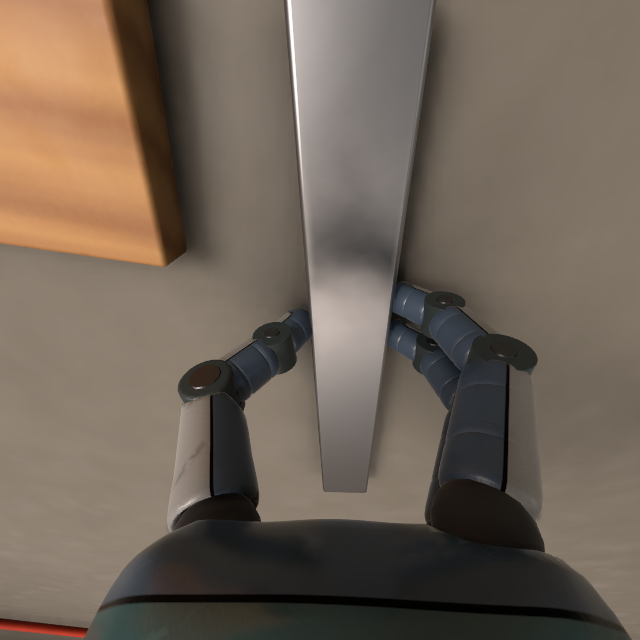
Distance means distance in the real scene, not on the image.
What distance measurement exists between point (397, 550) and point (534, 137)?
0.118 metres

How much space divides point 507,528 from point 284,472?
214mm

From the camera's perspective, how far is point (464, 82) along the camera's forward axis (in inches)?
2.96

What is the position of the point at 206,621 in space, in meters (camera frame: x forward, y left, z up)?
(0.028, 0.013, -0.033)

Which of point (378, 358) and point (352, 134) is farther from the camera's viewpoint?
point (378, 358)

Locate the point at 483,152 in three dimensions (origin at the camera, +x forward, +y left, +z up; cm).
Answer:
(8.5, -5.5, 5.6)

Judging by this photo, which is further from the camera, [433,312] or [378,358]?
[378,358]

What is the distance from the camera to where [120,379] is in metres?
0.156

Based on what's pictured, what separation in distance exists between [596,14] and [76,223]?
0.163 m

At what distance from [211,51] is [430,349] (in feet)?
0.390

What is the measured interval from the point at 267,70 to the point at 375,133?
0.038m

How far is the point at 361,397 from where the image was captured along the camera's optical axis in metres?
0.135

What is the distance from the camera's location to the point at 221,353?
141 mm

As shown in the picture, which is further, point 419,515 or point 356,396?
point 419,515

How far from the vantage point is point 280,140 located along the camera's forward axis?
0.085 meters

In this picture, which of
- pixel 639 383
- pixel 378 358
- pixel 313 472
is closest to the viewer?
pixel 378 358

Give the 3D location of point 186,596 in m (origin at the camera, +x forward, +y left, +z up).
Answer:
(0.031, 0.016, -0.034)

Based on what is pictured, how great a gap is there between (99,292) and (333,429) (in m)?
0.142

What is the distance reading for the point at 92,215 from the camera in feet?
0.273

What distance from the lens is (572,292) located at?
0.113 m

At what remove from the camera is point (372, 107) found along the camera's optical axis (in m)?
0.067

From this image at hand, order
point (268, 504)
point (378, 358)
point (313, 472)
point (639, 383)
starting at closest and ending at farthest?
point (378, 358) → point (639, 383) → point (313, 472) → point (268, 504)

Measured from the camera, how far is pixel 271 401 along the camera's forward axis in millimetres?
163
